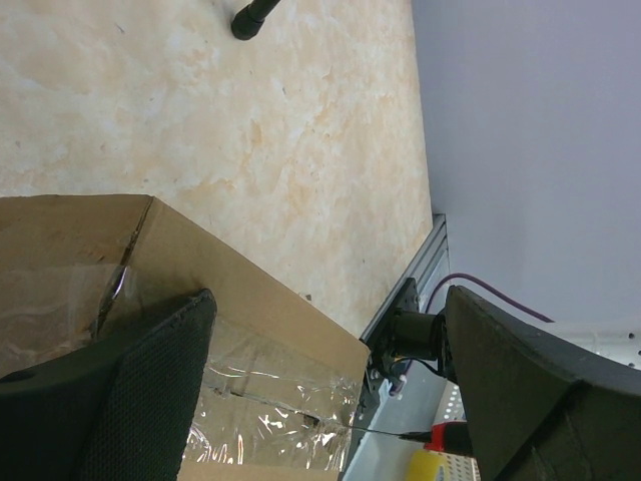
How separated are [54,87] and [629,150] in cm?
72.2

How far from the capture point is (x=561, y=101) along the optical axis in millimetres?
640

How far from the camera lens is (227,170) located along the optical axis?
0.322 meters

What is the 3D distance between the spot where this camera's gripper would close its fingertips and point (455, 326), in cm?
4.3

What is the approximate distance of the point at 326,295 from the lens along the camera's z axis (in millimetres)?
459

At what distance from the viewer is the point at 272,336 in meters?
0.177

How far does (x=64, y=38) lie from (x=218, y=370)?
185mm

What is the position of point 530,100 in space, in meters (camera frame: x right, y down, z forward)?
(0.324, -0.216, 0.658)

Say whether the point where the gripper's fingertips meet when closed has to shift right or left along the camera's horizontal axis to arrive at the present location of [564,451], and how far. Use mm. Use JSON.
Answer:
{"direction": "right", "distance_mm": 40}

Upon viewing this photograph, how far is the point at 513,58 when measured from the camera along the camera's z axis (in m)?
0.643

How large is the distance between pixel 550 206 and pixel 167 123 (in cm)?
65.8

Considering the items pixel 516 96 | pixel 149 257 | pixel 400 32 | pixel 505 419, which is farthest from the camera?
pixel 516 96

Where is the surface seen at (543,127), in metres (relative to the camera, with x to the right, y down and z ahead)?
(0.350, -0.177, 0.668)

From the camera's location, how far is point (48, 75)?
21.1 cm

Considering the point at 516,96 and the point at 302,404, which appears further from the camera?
the point at 516,96

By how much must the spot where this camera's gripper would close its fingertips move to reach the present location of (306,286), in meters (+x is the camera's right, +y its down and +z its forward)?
(-0.016, 0.025, 0.277)

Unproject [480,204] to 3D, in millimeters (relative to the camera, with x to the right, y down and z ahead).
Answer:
(289, -64, 776)

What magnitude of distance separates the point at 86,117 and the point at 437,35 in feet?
1.969

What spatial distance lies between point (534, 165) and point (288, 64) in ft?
1.628

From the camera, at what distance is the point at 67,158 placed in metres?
0.221

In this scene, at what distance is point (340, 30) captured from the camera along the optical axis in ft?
1.499

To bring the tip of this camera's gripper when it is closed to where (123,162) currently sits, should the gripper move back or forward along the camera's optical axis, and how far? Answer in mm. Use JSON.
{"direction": "forward", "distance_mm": 99}

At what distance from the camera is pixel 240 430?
16.0 centimetres

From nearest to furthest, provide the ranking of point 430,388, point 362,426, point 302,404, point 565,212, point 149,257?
point 149,257, point 302,404, point 362,426, point 565,212, point 430,388

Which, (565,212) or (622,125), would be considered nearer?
(622,125)

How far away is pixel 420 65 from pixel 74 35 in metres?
0.590

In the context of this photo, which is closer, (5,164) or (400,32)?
(5,164)
